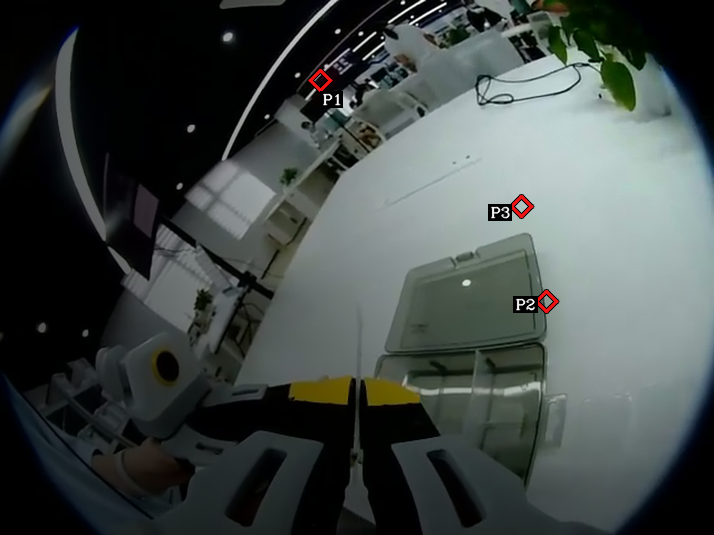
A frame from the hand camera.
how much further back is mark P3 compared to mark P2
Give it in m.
0.08 m.

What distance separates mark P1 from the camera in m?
1.95 m.

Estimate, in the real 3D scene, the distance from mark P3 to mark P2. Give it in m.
0.14 m.

